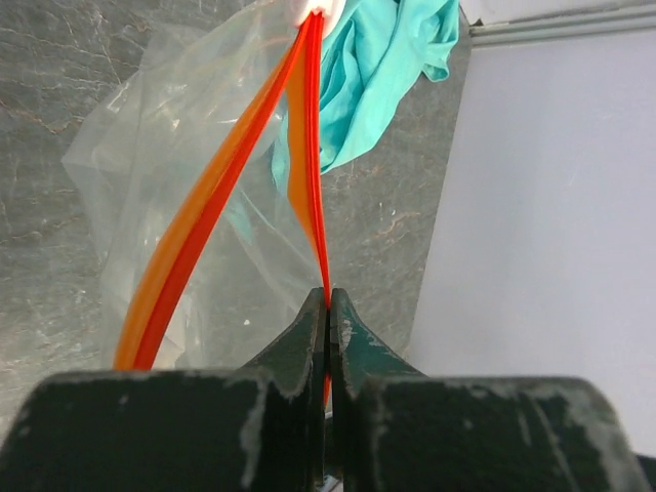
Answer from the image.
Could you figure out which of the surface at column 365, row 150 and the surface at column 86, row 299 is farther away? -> The surface at column 365, row 150
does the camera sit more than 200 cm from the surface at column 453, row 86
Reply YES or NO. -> NO
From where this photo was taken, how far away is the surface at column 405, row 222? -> 69.4 cm
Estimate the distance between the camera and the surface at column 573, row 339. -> 68.5 cm
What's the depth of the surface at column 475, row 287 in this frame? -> 78.2 cm
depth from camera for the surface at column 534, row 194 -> 74.1 cm
